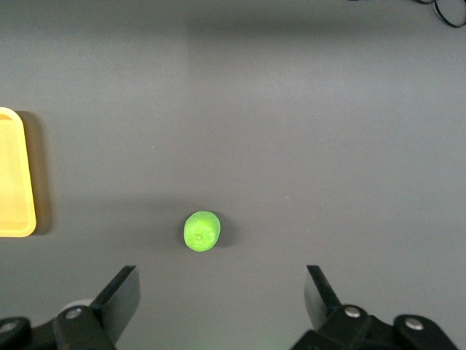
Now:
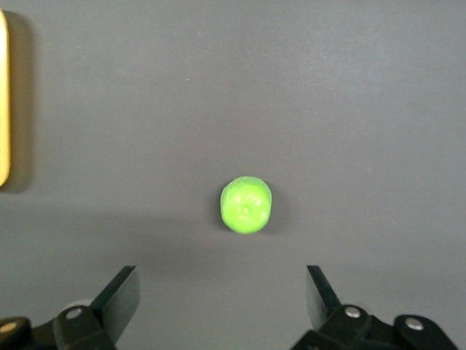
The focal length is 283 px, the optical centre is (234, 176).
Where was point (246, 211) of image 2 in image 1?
[199, 237]
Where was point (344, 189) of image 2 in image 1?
[271, 212]
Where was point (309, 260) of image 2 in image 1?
[252, 263]
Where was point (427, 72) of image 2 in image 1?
[319, 127]
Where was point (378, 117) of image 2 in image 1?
[289, 161]
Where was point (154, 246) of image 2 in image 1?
[143, 262]
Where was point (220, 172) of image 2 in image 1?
[183, 208]
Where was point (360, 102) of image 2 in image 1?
[275, 152]
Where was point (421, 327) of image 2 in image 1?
on the gripper
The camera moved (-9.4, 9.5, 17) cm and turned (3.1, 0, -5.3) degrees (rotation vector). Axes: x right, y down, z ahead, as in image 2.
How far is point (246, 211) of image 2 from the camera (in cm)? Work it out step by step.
Match in image 1: (199, 237)
Lens distortion: small
With the camera's turn undone = (199, 237) rotated by (-3.1, 0, 5.3) degrees = (192, 250)
Shift in x = 192 - 246 = -54 px
Pixels from centre = 192 - 234 = -42 px
Depth = (focal length * move right - pixels from centre * move ahead) / shift = (283 * (-9.4) - (-42) * 17) / (-54) = (-2660.2 - (-714)) / (-54) = -1946.2 / (-54) = 36.0 cm
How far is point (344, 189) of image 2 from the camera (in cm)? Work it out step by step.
Match in image 1: (271, 212)
Lens distortion: small
With the camera's turn undone = (271, 212) rotated by (-3.1, 0, 5.3) degrees = (267, 231)
Shift in x = 267 - 344 = -77 px
Pixels from centre = 267 - 234 = 33 px
Depth = (focal length * move right - pixels from centre * move ahead) / shift = (283 * (-9.4) - 33 * 17) / (-77) = (-2660.2 - 561) / (-77) = -3221.2 / (-77) = 41.8 cm
